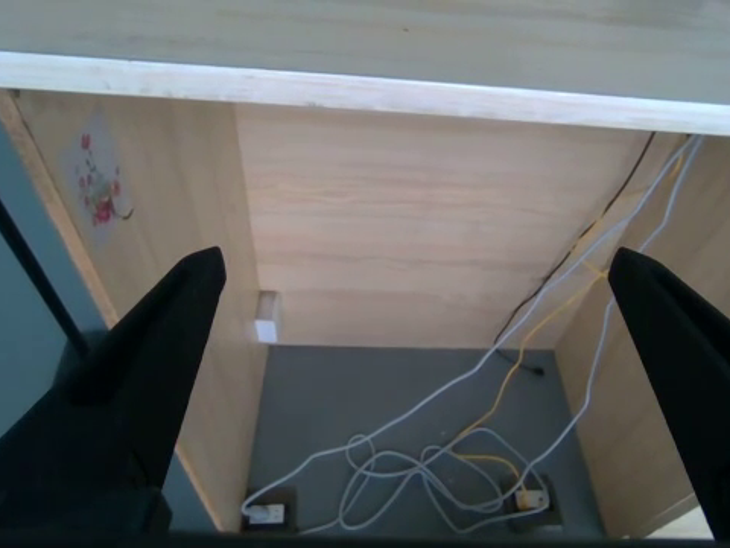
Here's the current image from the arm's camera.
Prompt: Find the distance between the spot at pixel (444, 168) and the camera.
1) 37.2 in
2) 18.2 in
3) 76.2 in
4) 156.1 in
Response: 1) 37.2 in

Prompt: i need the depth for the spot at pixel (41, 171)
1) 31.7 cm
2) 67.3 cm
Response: 1) 31.7 cm

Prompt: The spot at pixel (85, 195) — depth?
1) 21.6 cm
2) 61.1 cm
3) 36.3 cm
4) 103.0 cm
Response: 3) 36.3 cm

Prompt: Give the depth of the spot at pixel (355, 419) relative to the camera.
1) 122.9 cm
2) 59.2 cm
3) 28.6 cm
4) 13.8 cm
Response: 1) 122.9 cm

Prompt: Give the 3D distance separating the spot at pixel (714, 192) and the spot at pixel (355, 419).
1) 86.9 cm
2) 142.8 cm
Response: 1) 86.9 cm

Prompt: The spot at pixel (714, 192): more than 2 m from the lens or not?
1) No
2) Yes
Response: 1) No

